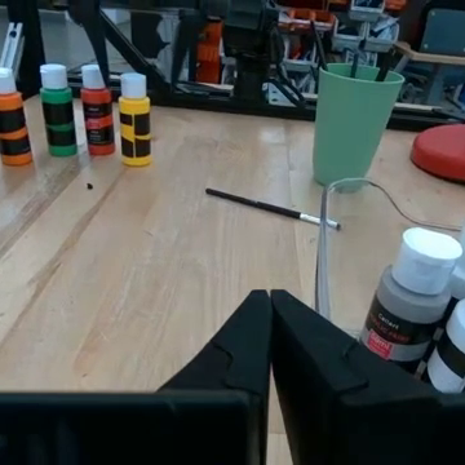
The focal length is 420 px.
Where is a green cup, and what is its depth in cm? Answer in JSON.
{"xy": [355, 101], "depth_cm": 41.9}
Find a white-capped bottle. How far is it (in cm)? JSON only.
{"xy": [412, 296], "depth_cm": 20.1}
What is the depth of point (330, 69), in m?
0.464
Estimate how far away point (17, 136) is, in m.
0.454
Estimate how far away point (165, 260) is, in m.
0.346
